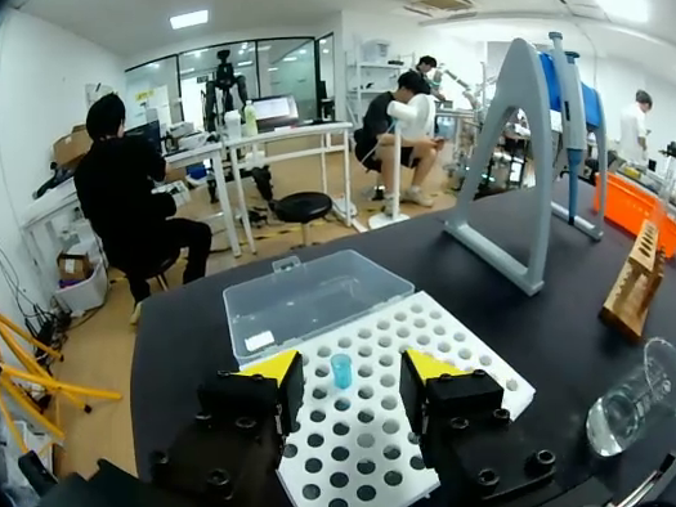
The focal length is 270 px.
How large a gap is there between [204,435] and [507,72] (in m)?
0.35

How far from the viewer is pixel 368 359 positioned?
0.14 meters

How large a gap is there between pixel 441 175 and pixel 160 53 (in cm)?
548.4

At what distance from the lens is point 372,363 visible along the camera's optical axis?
136 mm

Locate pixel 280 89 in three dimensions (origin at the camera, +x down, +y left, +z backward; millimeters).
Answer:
(-3384, 1231, -4839)

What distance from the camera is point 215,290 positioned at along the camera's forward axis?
0.29m

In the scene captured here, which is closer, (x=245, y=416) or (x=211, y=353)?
(x=245, y=416)

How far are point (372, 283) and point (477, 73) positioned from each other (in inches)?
266.83

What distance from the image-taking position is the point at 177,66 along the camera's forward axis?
3652 mm

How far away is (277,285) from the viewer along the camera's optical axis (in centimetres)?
24.1

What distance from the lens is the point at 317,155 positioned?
3989 millimetres

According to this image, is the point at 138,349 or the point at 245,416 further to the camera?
the point at 138,349

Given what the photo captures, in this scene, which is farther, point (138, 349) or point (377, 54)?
point (377, 54)

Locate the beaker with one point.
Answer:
[639,398]

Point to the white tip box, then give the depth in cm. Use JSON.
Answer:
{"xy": [368, 422], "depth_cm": 11.0}

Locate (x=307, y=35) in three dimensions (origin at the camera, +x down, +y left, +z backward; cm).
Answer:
(-449.5, 69.5, -429.3)

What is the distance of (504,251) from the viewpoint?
11.94 inches

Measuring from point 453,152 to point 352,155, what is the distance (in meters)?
1.45

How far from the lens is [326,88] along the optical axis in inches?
197.49
